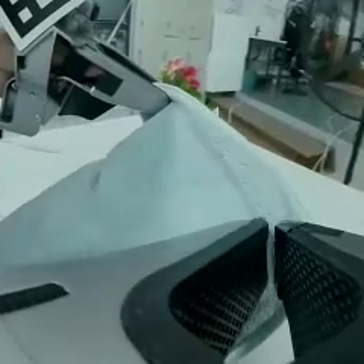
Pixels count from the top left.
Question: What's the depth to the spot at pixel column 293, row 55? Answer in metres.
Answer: 3.088 m

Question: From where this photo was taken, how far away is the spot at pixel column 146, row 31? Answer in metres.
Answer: 2.239 m

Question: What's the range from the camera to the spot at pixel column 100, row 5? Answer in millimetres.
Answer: 2525 mm

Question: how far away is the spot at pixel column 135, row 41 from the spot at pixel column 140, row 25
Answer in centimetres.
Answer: 18.7 cm

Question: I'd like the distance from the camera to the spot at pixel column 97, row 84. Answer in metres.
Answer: 0.199 m

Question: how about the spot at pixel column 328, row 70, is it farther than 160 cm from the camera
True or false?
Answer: false

